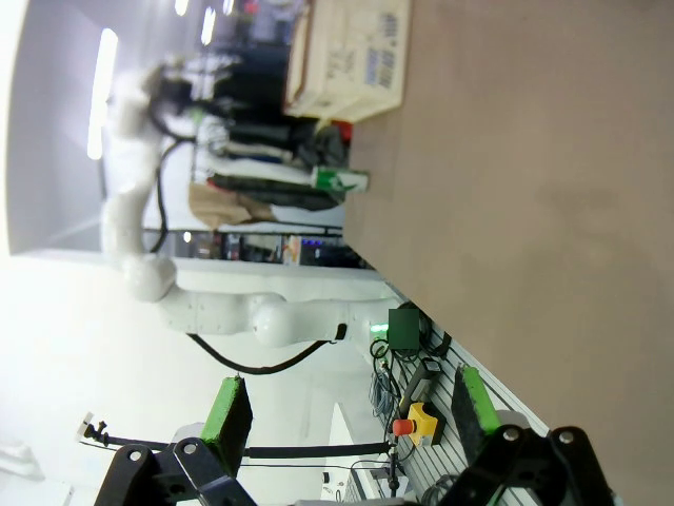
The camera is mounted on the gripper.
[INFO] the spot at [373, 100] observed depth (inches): 29.0
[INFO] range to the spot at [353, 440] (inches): 41.5
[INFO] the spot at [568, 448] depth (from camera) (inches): 3.3
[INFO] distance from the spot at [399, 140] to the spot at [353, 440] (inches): 32.4
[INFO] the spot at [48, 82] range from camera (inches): 61.4
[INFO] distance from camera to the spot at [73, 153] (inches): 73.1
